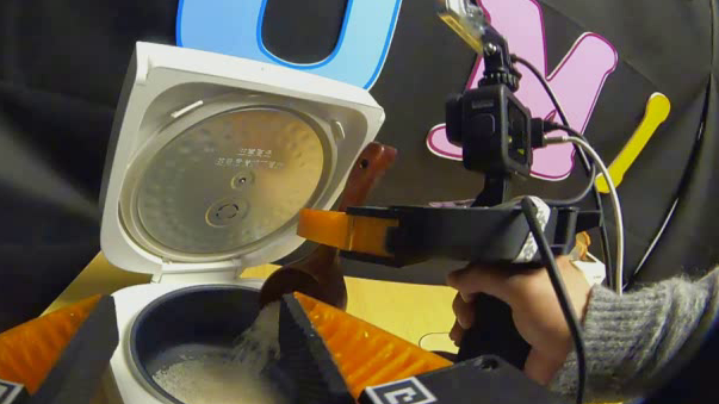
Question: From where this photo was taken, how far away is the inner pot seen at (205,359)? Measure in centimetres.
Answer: Estimated at 38.1 centimetres.

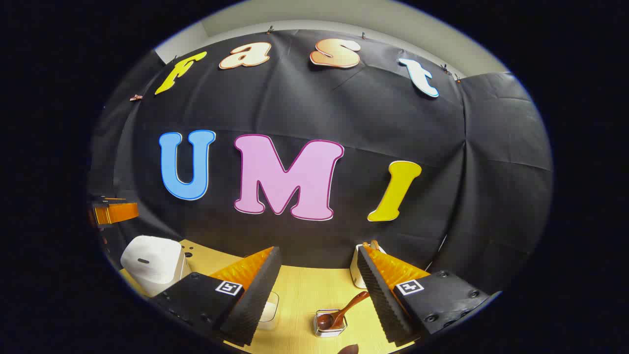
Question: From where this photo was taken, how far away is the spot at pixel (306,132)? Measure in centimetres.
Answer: Estimated at 48.7 centimetres.

